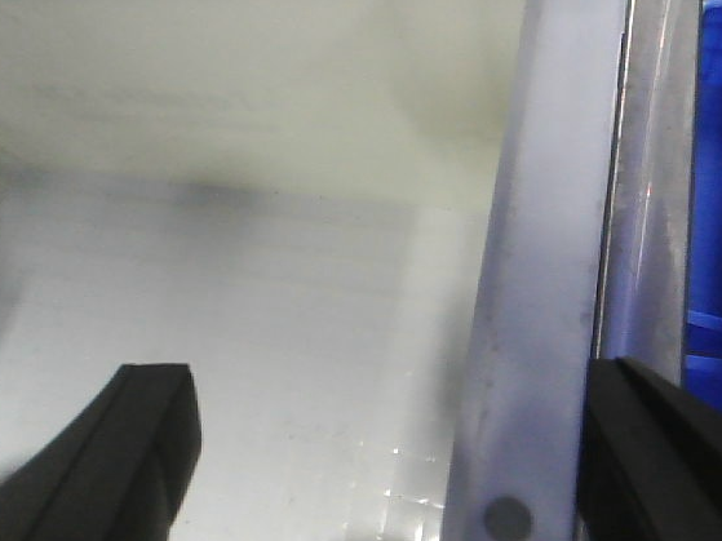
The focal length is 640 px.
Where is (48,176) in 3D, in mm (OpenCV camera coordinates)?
(-208, -63, 431)

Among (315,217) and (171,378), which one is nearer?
(171,378)

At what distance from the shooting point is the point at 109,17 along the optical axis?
253 mm

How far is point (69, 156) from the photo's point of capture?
0.400 meters

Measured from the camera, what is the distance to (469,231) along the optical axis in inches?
14.07

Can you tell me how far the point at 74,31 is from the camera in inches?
10.58

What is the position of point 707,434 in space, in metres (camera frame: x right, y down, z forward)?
(0.046, 0.022, 0.086)

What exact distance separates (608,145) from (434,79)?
13.6 centimetres

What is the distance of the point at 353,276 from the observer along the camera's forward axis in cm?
36.2

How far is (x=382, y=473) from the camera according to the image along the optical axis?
329 millimetres

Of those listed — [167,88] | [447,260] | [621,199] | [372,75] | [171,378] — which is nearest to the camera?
[171,378]

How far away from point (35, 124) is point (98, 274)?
0.314 ft

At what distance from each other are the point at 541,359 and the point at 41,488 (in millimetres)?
73

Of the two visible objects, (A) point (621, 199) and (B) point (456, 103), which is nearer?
(A) point (621, 199)

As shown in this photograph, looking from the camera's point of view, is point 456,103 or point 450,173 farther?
point 450,173

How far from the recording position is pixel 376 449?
1.087ft

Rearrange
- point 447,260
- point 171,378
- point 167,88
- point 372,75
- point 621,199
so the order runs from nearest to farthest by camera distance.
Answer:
point 171,378, point 621,199, point 372,75, point 167,88, point 447,260

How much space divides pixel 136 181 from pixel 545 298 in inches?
13.88

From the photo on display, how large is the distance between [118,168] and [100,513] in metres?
0.358

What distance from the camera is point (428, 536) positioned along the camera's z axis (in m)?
0.313

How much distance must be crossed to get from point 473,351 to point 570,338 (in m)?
0.016

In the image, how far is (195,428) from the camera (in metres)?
0.114

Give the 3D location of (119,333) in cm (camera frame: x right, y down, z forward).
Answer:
(-14.2, 3.7, 38.3)
